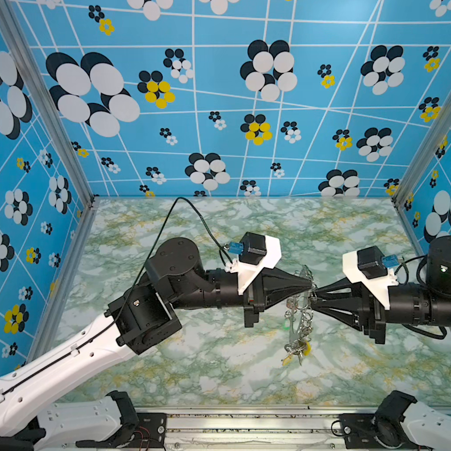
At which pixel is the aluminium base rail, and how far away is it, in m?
(204, 445), 0.733 m
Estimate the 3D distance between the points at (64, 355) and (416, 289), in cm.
47.6
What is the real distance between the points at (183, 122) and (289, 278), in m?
0.730
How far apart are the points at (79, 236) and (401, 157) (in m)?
1.152
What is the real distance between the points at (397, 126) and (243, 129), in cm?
48.6
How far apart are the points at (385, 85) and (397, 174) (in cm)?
38.1
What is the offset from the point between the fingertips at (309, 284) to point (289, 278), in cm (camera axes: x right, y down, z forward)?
-3.2, -1.0, -1.2
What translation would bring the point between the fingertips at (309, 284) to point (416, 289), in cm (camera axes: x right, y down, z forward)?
13.6, 0.1, -3.5
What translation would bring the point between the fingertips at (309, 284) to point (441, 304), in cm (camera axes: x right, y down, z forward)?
15.8, 1.7, -5.4
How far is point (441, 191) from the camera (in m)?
1.030
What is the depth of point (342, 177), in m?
1.191
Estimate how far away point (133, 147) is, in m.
1.089
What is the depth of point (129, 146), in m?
1.093
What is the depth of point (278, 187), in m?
1.225
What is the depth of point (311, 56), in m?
0.878
